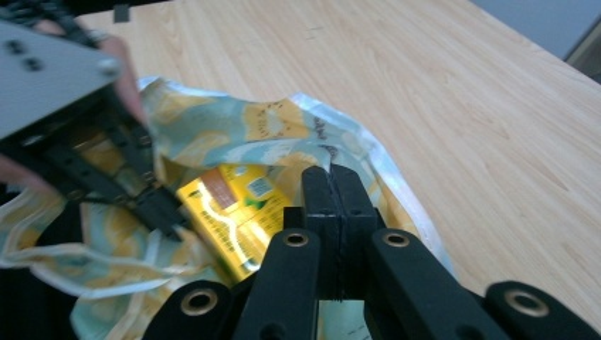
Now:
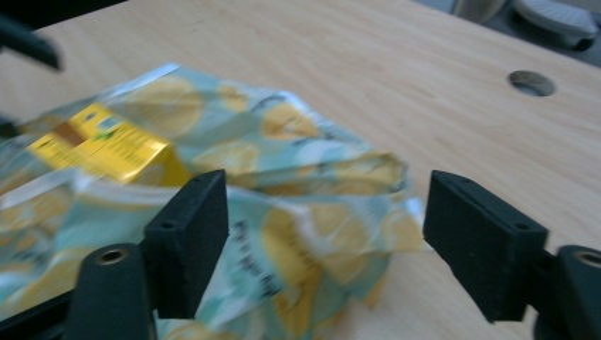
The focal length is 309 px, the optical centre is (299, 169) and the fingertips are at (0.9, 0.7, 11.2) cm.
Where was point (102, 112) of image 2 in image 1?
[251, 172]
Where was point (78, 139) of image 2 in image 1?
[230, 196]
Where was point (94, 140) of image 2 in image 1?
[245, 205]
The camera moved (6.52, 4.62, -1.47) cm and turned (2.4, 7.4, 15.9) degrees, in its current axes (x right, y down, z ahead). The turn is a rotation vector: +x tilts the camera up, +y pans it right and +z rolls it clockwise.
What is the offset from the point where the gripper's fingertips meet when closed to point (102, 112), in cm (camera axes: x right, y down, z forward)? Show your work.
Same point in image 1: (251, 172)
Lens distortion: small
Corrected for the turn = (251, 172) rotated by (-2.4, -7.4, -15.9) degrees = (214, 204)
Disparity in x = 214 − 102 = 112 px
Pixels from centre = 214 − 299 = -85 px
Depth = (focal length × move right − pixels from centre × move ahead) / disparity = (309 × 6.52 − (-85) × (-1.47)) / 112 = (2014.68 − 124.95) / 112 = 1889.73 / 112 = 16.9 cm
Right of the camera = (x − centre x) × depth / focal length = (102 − 299) × 16.9 / 309 = -10.8 cm
Down from the camera = (y − centre y) × depth / focal length = (112 − 169) × 16.9 / 309 = -3.1 cm
From the fingertips = (right, down, depth) − fingertips = (-10.8, -3.1, 16.9) − (0.9, 0.7, 11.2) = (-11.7, -3.8, 5.7) cm
Is that point where the fingertips would close? no
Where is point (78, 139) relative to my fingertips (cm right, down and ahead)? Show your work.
Same point in image 1: (230, 196)
Lens distortion: small
Corrected for the turn = (230, 196) rotated by (-2.4, -7.4, -15.9) degrees = (199, 235)
Disparity in x = 199 − 78 = 121 px
Pixels from centre = 199 − 299 = -100 px
Depth = (focal length × move right − pixels from centre × move ahead) / disparity = (309 × 6.52 − (-100) × (-1.47)) / 121 = (2014.68 − 147) / 121 = 1867.68 / 121 = 15.4 cm
Right of the camera = (x − centre x) × depth / focal length = (78 − 299) × 15.4 / 309 = -11.0 cm
Down from the camera = (y − centre y) × depth / focal length = (139 − 169) × 15.4 / 309 = -1.5 cm
From the fingertips = (right, down, depth) − fingertips = (-11.0, -1.5, 15.4) − (0.9, 0.7, 11.2) = (-11.9, -2.2, 4.2) cm
Is that point where the fingertips would close? no
